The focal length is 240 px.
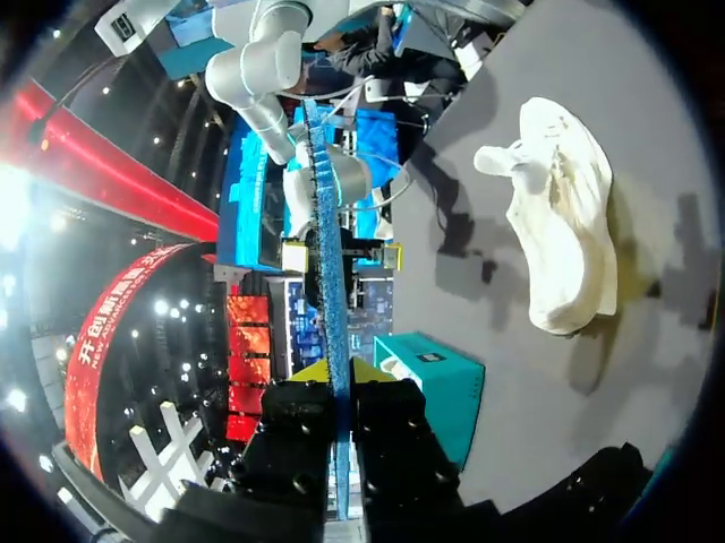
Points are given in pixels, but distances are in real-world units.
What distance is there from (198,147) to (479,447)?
612.7 cm

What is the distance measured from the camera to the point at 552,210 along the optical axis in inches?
5.91

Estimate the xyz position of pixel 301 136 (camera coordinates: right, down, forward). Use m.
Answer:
(-0.129, -0.327, 0.506)

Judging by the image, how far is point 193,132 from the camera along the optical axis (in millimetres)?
3683

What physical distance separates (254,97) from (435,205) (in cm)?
52.2

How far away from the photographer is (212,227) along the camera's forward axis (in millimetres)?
4116

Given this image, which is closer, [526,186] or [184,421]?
[526,186]

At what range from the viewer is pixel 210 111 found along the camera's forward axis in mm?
3994

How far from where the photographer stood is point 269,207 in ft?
8.763

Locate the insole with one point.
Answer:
(324,225)

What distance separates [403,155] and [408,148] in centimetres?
10.9

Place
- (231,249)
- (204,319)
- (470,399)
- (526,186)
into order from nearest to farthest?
(526,186), (470,399), (231,249), (204,319)

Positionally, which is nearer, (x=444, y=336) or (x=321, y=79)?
(x=444, y=336)

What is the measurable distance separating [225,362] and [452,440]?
669.8cm

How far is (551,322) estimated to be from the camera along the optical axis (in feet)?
0.501

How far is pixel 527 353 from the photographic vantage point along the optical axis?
0.283m

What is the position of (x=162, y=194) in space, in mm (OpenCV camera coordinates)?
(-3111, -1248, 2792)

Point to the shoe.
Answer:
[561, 221]

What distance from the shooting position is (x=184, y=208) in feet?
10.943
